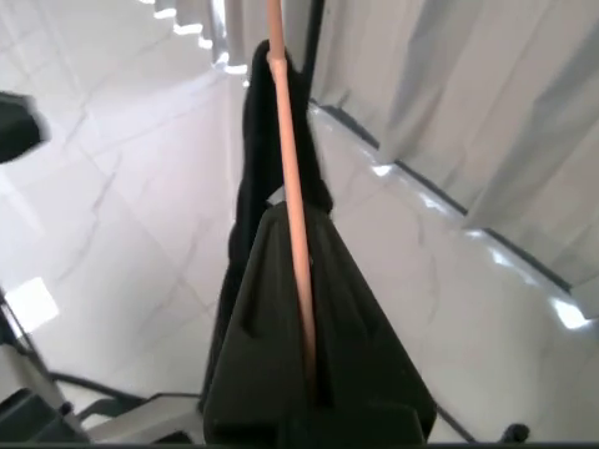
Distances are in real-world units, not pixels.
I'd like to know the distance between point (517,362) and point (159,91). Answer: 1.71 m
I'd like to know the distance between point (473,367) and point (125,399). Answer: 1.00 m
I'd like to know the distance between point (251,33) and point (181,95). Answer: 0.41 m
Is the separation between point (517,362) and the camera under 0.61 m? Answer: no
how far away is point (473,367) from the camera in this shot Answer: 1.24 m
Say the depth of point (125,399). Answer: 1.05 m
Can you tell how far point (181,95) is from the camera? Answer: 1.78 m
